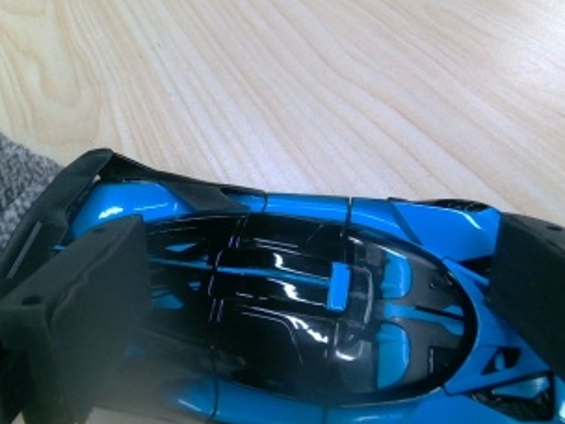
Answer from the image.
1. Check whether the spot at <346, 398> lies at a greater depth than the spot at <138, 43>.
no
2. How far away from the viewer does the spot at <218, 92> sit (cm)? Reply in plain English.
The depth of the spot at <218, 92> is 18.1 centimetres.
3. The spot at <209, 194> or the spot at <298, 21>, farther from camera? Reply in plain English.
Of the spot at <209, 194> and the spot at <298, 21>, the more distant from the viewpoint is the spot at <298, 21>.
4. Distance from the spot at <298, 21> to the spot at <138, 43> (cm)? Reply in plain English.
The Euclidean distance from the spot at <138, 43> to the spot at <298, 21> measures 8.4 centimetres.
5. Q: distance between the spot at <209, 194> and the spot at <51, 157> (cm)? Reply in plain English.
Straight-line distance, the spot at <209, 194> to the spot at <51, 157>: 9.9 centimetres.
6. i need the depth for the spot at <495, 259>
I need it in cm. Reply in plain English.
The distance from the camera to the spot at <495, 259> is 8.5 centimetres.
